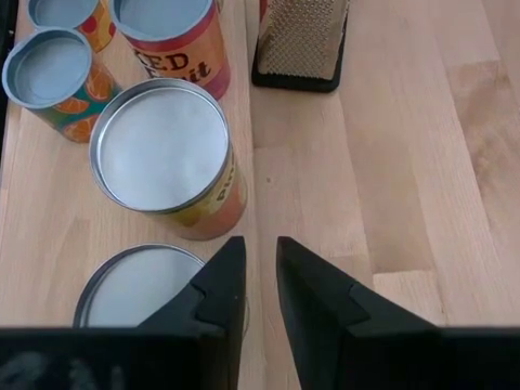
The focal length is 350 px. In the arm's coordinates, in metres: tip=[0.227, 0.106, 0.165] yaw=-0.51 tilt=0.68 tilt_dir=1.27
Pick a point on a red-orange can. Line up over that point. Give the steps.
Red-orange can: pixel (169, 28)
Going straight down, the gripper lands at: (283, 282)
Offset right in the picture ≈ -0.056 m
Offset up in the picture ≈ 0.139 m
Picture right, in the arm's axes = (cos(yaw), sin(yaw)) = (cos(-0.51), sin(-0.51)) = (0.873, -0.488)
Picture up, in the arm's axes = (-sin(yaw), cos(yaw)) = (0.488, 0.873)
Move = offset right × picture right + offset up × picture up = -0.056 × (0.873, -0.488) + 0.139 × (0.488, 0.873) = (0.019, 0.149) m
Goal = tip + move = (0.227, 0.106) + (0.019, 0.149) = (0.246, 0.255) m
Length of the move = √(0.019² + 0.149²) = 0.150 m
Already lined up (within 0.02 m)? 0.150 ≥ 0.02, so no
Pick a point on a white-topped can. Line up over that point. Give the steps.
White-topped can: pixel (164, 166)
Going straight down, the gripper lands at: (283, 282)
Offset right in the picture ≈ -0.049 m
Offset up in the picture ≈ 0.046 m
Picture right, in the arm's axes = (cos(yaw), sin(yaw)) = (cos(-0.51), sin(-0.51)) = (0.873, -0.488)
Picture up, in the arm's axes = (-sin(yaw), cos(yaw)) = (0.488, 0.873)
Move = offset right × picture right + offset up × picture up = -0.049 × (0.873, -0.488) + 0.046 × (0.488, 0.873) = (-0.020, 0.064) m
Goal = tip + move = (0.227, 0.106) + (-0.020, 0.064) = (0.207, 0.170) m
Length of the move = √((-0.020)² + 0.064²) = 0.067 m
Already lined up (within 0.02 m)? 0.067 ≥ 0.02, so no
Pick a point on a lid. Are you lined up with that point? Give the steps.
Lid: pixel (46, 69)
Going straight down, the gripper lands at: (283, 282)
Offset right in the picture ≈ -0.155 m
Offset up in the picture ≈ 0.139 m
Picture right, in the arm's axes = (cos(yaw), sin(yaw)) = (cos(-0.51), sin(-0.51)) = (0.873, -0.488)
Picture up, in the arm's axes = (-sin(yaw), cos(yaw)) = (0.488, 0.873)
Move = offset right × picture right + offset up × picture up = -0.155 × (0.873, -0.488) + 0.139 × (0.488, 0.873) = (-0.067, 0.197) m
Goal = tip + move = (0.227, 0.106) + (-0.067, 0.197) = (0.160, 0.303) m
Length of the move = √((-0.067)² + 0.197²) = 0.208 m
Lined up (within 0.02 m)? 0.208 ≥ 0.02, so no
